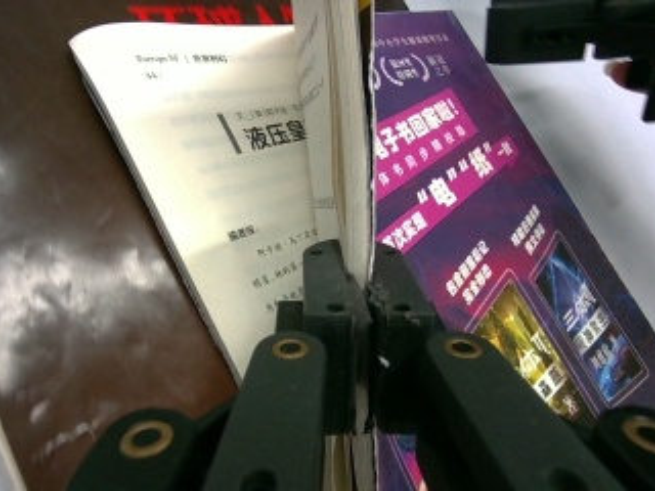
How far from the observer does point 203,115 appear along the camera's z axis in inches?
5.11

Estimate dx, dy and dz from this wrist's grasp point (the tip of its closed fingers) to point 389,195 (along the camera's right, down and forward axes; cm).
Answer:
(1.5, -2.4, 4.1)

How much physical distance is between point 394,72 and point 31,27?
4.95 inches

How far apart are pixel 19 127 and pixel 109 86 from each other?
0.98 inches

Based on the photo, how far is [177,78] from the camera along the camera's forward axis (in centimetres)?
12.9

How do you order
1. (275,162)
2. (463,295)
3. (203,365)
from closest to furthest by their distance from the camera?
(203,365) → (275,162) → (463,295)

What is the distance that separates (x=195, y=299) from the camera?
0.112 m

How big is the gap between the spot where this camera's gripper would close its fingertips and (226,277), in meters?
0.034

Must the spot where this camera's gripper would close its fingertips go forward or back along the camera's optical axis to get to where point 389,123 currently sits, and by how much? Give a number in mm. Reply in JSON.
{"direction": "forward", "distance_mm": 55}

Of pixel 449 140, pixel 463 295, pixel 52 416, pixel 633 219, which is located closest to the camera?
pixel 52 416

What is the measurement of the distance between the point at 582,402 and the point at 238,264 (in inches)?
5.63

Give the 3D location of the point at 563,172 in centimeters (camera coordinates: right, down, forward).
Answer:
(13.4, -4.1, 25.5)

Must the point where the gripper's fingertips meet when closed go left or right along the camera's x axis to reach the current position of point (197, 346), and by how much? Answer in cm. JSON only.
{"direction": "left", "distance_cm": 3.8}

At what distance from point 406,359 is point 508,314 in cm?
10.4

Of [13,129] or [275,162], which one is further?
[275,162]

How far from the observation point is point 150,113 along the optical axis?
0.393 ft

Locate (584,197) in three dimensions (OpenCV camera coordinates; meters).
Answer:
(0.147, -0.028, 0.258)

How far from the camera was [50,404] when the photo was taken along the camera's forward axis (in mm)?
86

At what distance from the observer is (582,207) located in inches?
9.91

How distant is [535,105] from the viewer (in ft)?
0.881

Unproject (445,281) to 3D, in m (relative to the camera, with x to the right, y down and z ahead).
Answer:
(0.040, 0.012, 0.152)

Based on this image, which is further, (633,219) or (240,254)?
(633,219)

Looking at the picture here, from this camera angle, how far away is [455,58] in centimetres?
21.3

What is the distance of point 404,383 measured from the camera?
0.078 metres

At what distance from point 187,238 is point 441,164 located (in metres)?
0.106

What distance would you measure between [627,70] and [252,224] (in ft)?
0.686

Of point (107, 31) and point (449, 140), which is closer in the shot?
point (107, 31)
